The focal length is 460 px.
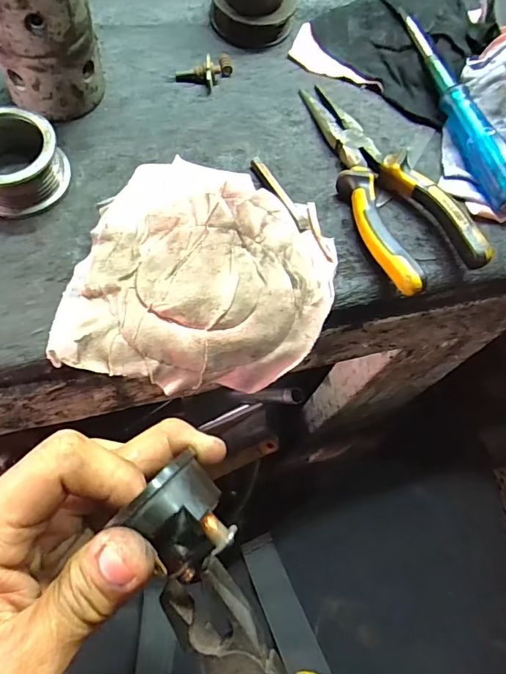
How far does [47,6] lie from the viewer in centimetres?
25.4

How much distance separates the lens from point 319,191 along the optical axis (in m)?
0.329

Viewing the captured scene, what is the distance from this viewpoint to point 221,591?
19.7 centimetres

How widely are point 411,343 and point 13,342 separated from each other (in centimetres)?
30.2

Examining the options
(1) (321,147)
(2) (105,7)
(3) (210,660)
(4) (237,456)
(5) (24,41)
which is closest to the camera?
(3) (210,660)

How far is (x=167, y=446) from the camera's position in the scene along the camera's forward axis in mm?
202

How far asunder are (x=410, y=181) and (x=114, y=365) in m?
0.228

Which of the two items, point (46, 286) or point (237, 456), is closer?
point (46, 286)

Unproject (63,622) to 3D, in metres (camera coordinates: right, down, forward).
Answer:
(-0.063, 0.095, 0.157)

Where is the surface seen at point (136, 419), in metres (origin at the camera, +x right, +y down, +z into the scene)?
(-0.177, 0.125, 0.700)

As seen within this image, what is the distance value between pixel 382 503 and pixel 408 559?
0.229ft

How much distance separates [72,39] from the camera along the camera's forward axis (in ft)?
0.917

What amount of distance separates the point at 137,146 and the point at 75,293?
127 millimetres

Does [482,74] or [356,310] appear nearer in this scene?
[356,310]

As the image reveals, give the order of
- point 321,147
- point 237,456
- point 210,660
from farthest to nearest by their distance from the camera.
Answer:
point 237,456
point 321,147
point 210,660

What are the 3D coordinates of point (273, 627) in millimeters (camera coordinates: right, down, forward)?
(17, 249, 406)

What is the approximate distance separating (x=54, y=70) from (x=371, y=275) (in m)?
0.247

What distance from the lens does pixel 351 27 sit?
390mm

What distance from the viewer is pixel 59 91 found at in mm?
307

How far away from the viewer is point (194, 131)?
0.343 m

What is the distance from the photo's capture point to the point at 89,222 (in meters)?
0.305

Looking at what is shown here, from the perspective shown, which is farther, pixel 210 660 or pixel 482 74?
pixel 482 74

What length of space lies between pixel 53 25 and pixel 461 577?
0.536 metres
